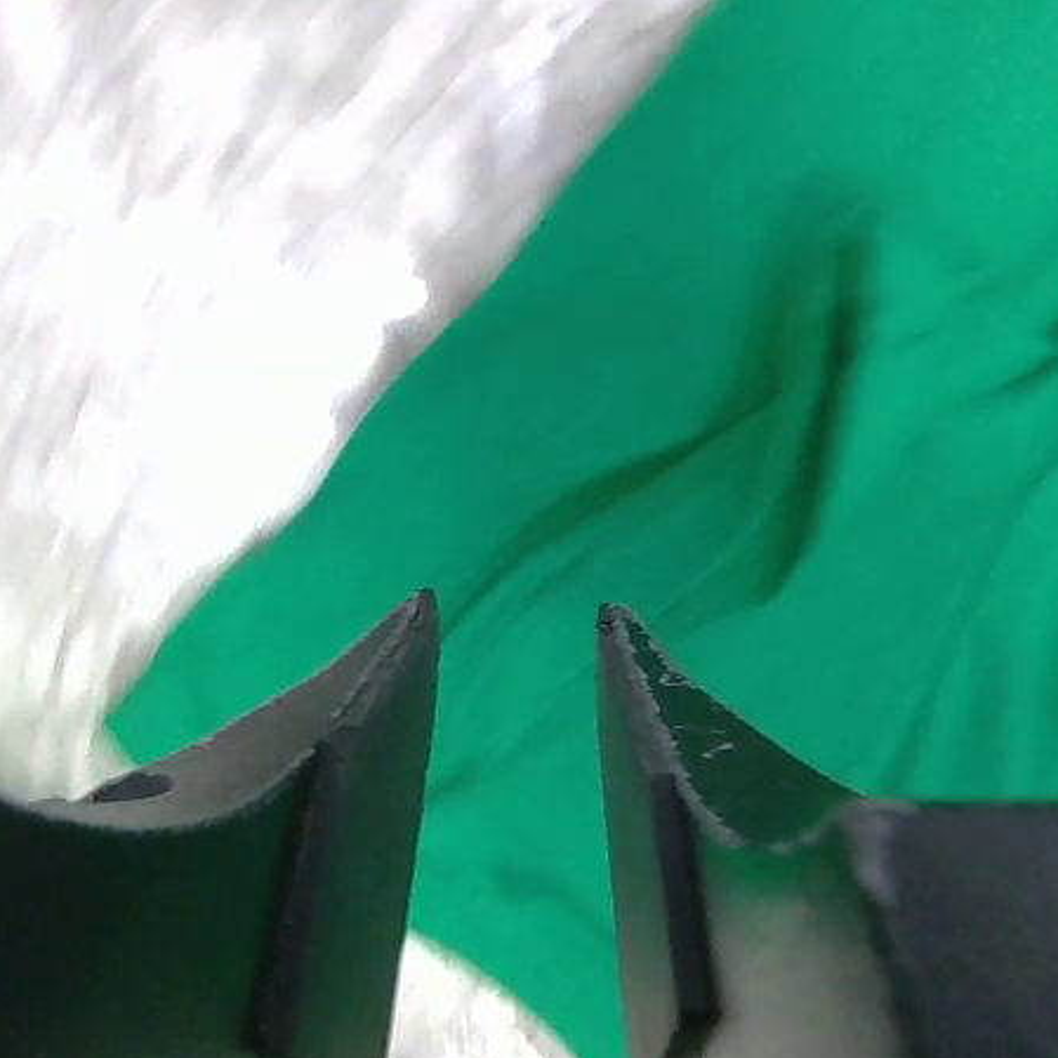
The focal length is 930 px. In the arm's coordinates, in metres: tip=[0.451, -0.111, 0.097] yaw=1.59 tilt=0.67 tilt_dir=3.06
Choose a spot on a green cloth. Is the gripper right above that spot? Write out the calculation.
Green cloth: pixel (889, 371)
Spot straight below the gripper: (506, 515)
Offset right in the image ≈ 0.093 m
Offset up in the image ≈ 0.036 m
Image right, in the arm's axes = (cos(yaw), sin(yaw)) = (cos(1.59), sin(1.59)) = (-0.019, 1.000)
Image up, in the arm's axes = (-sin(yaw), cos(yaw)) = (-1.000, -0.019)
Move = offset right * image right + offset up * image up = 0.093 * (-0.019, 1.000) + 0.036 * (-1.000, -0.019) = (-0.038, 0.092) m
Goal = tip + move = (0.451, -0.111) + (-0.038, 0.092) = (0.413, -0.019) m
Distance to move = sqrt((-0.038)^2 + 0.092^2) = 0.100 m
Lined up (within 0.02 m)? 0.100 >= 0.02, so no
